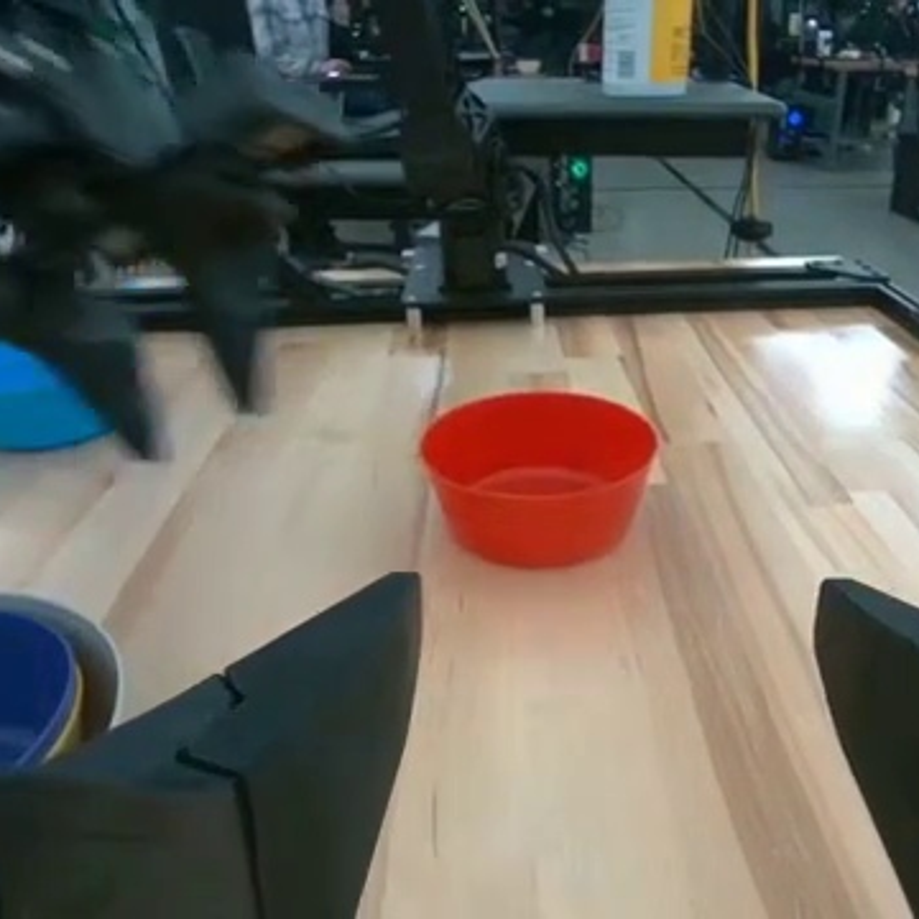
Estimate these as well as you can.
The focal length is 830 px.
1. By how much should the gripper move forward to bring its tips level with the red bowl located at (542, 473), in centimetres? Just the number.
34.3
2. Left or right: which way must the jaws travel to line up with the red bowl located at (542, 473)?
left
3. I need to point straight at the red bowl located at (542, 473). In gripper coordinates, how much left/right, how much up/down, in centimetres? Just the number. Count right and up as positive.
[-2.0, -11.6]
